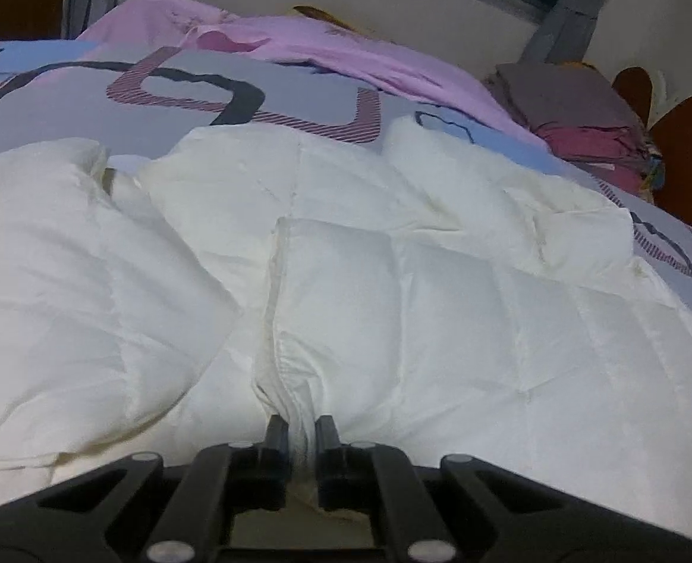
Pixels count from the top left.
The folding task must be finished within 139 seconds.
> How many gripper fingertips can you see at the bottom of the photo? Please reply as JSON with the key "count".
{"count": 2}
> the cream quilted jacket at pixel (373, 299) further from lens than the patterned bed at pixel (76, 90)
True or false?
False
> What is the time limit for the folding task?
The time limit is 139 seconds.
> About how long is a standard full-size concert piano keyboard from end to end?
A standard 88-key piano keyboard is about 1.2 metres long.
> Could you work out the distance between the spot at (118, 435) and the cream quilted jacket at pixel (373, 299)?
107 millimeters
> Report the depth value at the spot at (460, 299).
192 millimeters
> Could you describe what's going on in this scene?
A black gripper is closed on the edge of a white, quilted padded item that lies on a patterned bedsheet. Behind it are a pink cloth and a stack of folded fabrics in greyish and reddish tones.
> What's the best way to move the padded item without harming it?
Grip the edge gently, lift slowly.
